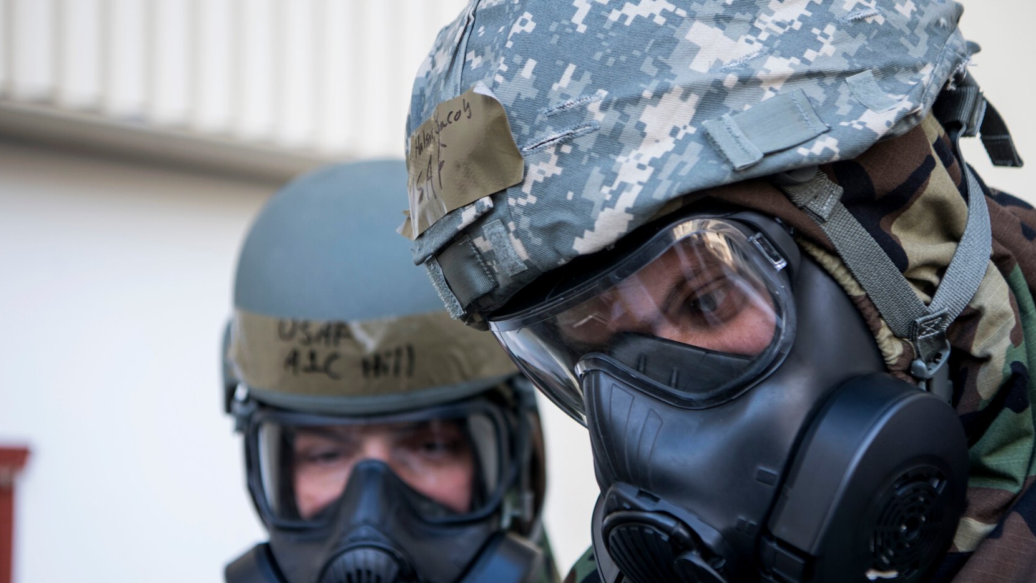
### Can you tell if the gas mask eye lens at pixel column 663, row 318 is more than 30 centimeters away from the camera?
yes

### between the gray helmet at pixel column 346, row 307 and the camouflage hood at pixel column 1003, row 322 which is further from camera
the gray helmet

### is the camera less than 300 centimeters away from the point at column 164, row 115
yes

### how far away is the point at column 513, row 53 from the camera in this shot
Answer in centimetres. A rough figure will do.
82 centimeters

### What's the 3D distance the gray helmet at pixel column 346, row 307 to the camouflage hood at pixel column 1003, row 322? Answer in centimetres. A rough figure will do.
52 centimeters

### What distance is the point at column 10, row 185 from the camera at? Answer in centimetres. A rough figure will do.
156 centimeters

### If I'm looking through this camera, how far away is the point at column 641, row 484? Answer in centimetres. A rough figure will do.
78 centimeters

